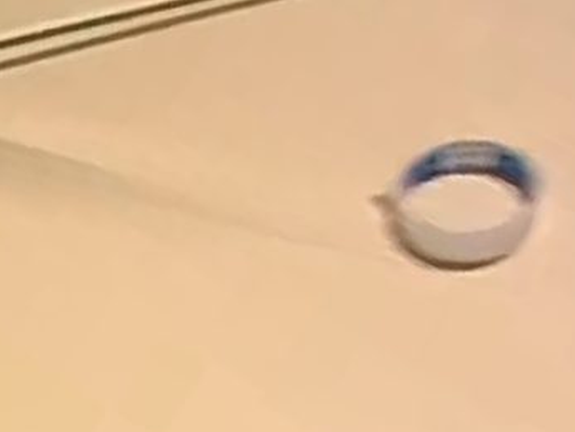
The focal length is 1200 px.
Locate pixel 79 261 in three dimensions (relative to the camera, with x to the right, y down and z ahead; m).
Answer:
(-0.126, 0.027, 0.728)

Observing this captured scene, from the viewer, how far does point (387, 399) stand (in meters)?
0.623

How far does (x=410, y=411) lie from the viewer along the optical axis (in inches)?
24.28

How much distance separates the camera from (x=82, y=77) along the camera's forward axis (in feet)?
2.585

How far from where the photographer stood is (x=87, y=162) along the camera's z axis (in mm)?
760

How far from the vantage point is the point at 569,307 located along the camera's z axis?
2.099ft

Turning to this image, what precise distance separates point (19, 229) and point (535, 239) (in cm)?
31.2

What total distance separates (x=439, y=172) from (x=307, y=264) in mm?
98

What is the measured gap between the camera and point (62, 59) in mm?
808

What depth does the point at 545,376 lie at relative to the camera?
61.3 cm

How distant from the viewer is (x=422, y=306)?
66.4 cm

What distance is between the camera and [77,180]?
0.758 m

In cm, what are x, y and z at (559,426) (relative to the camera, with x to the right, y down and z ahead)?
(13.4, 10.4, 59.1)

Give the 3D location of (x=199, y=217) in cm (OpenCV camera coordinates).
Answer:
(-5.4, 0.1, 73.6)

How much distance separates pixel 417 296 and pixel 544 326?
7.4cm

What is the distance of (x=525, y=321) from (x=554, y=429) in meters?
0.072

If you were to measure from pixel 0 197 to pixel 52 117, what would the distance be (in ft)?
0.202

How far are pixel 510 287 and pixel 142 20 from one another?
1.152ft
